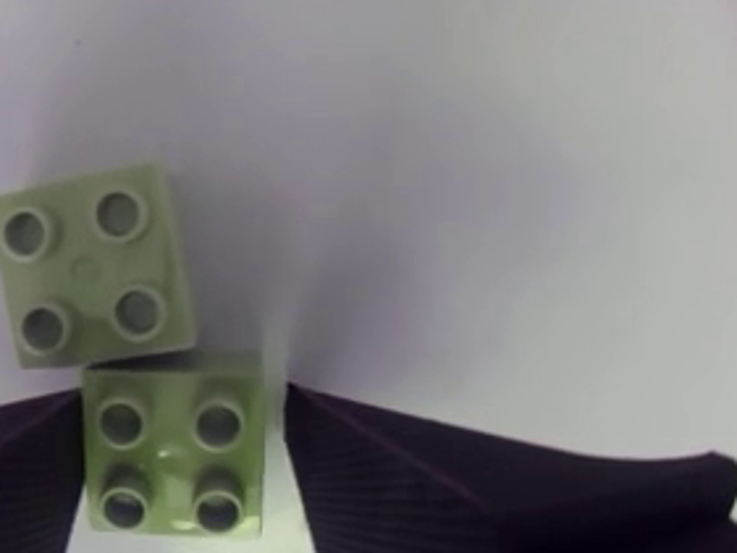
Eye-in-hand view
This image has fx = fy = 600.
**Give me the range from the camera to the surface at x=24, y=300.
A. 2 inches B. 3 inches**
B. 3 inches

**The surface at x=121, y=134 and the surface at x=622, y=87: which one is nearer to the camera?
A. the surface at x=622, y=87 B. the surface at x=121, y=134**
B. the surface at x=121, y=134

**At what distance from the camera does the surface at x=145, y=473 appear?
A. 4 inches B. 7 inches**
A. 4 inches

